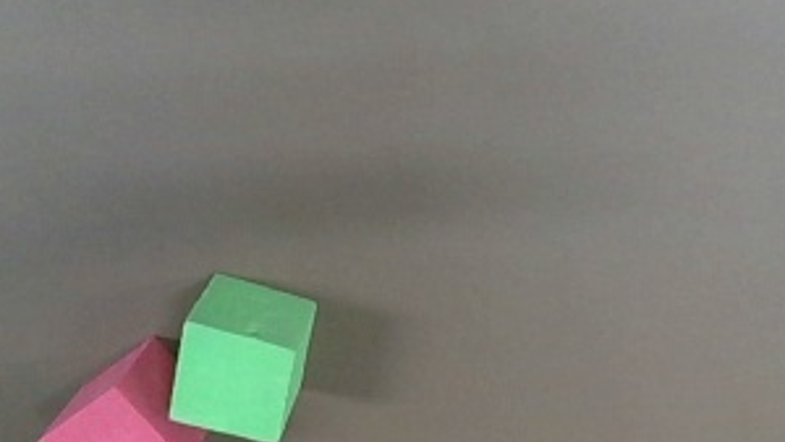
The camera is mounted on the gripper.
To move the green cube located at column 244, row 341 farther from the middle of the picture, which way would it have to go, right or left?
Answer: left
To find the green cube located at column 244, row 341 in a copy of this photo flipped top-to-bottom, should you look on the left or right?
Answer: left
